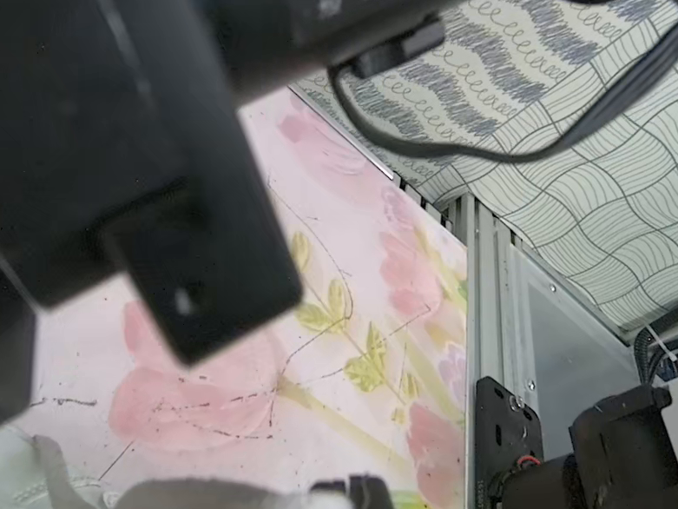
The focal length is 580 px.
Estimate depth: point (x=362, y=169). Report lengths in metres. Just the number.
0.519
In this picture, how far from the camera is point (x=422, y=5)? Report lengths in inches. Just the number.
3.1
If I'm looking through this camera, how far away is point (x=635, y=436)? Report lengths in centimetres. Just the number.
33.8
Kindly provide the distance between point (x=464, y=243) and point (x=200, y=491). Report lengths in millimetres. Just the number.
523
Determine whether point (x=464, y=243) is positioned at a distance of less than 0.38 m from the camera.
No
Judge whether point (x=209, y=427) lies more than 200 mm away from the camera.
Yes
